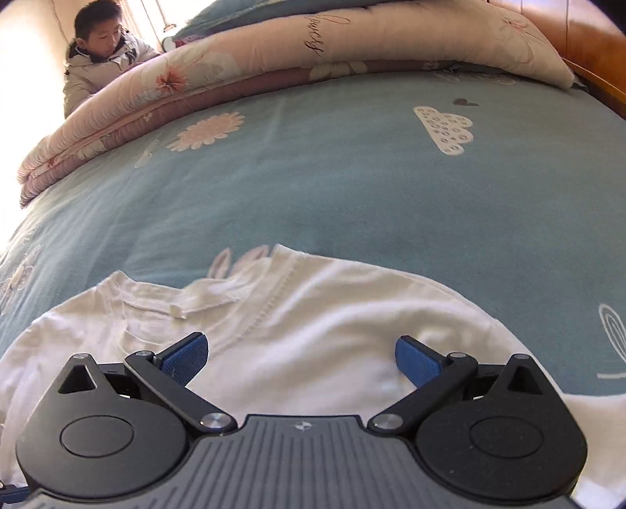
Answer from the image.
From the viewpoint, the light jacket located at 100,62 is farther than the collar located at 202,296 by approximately 0.482 m.
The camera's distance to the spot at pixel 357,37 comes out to 0.408 m.
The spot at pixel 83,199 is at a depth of 0.447 m.
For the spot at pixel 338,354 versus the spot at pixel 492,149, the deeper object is the spot at pixel 492,149.
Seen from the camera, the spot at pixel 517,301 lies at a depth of 0.145 m.
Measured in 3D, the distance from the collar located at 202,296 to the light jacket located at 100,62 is 1.162 m.
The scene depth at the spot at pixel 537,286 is 0.146 m.
